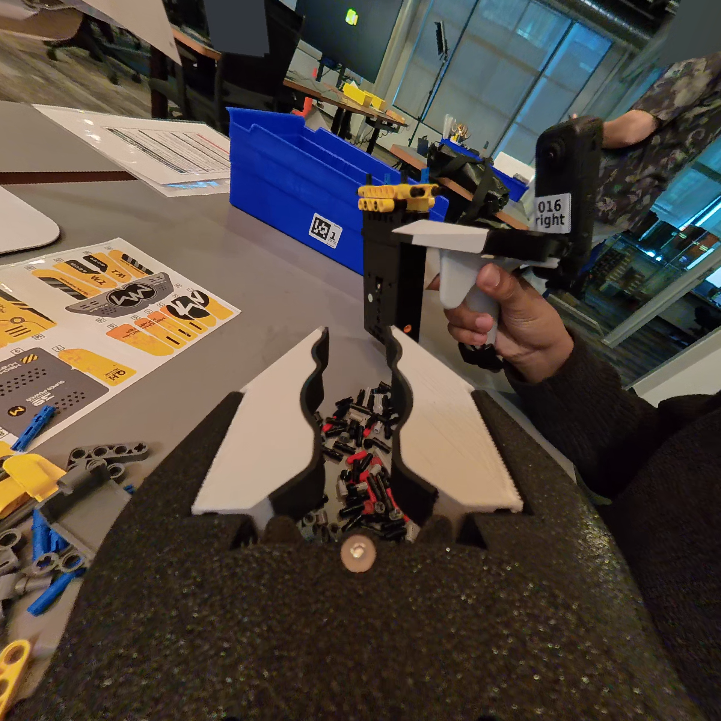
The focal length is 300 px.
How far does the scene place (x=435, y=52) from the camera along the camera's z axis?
15.990 ft

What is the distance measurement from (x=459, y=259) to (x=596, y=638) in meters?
0.212

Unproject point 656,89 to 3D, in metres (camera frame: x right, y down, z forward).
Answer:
(1.027, -0.941, 1.051)

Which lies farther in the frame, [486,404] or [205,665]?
[486,404]

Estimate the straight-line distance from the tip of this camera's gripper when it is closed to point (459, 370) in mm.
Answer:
231

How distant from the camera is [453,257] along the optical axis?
0.707 feet

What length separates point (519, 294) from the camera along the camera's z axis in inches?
9.64

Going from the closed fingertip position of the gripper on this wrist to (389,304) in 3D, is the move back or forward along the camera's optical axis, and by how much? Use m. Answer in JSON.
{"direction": "forward", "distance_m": 0.082}

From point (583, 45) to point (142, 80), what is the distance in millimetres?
5987

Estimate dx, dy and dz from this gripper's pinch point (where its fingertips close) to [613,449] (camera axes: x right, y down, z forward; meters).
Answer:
(0.250, 0.102, 0.146)

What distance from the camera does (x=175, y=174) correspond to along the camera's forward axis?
0.398 meters

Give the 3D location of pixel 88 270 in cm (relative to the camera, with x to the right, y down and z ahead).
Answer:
(-21.0, -7.0, 23.4)

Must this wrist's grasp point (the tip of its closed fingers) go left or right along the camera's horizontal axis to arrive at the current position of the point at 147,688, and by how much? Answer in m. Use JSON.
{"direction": "left", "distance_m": 0.027}

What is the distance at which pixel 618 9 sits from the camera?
3.867m

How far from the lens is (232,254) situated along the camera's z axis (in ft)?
1.076

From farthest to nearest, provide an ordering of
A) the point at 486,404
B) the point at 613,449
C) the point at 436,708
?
the point at 613,449, the point at 486,404, the point at 436,708

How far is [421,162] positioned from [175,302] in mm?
1522

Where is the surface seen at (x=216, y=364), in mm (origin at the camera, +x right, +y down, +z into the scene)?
(-106, 3, 223)

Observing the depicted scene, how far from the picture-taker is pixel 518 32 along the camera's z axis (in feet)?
15.275

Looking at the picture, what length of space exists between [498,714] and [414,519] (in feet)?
0.132

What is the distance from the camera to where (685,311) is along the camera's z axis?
4041 mm

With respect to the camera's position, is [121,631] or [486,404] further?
[486,404]

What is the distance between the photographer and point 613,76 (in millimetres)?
4475

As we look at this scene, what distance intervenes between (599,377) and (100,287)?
0.432m

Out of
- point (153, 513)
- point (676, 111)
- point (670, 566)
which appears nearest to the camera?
point (153, 513)

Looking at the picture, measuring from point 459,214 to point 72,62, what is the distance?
362.4 centimetres

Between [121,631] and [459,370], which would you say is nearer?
[121,631]
